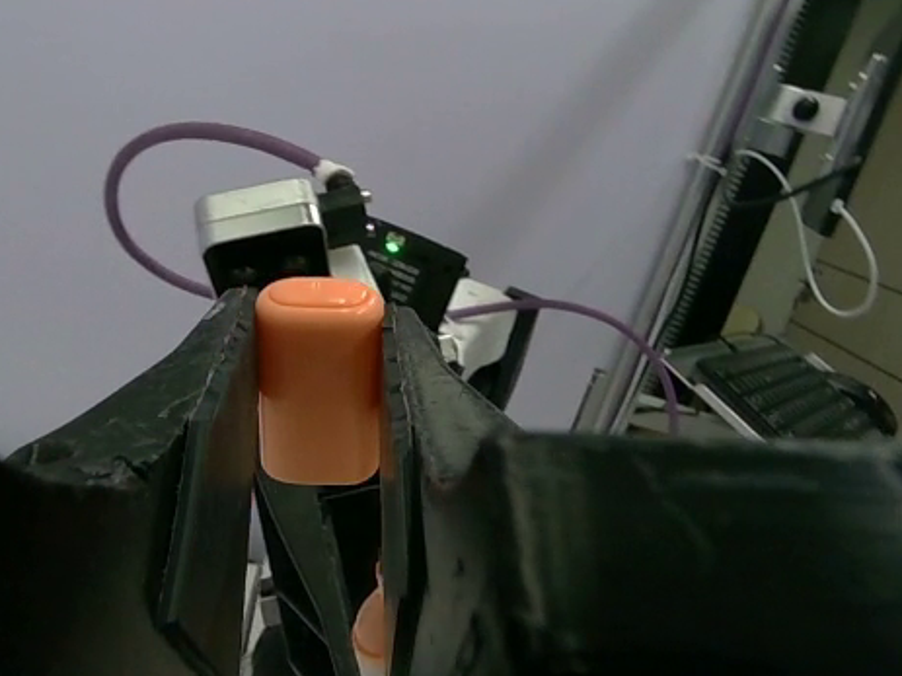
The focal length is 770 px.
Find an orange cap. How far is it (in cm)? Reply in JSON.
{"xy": [320, 324], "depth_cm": 12.9}
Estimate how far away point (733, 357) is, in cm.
75.5
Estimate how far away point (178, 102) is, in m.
0.763
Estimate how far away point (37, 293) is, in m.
0.806
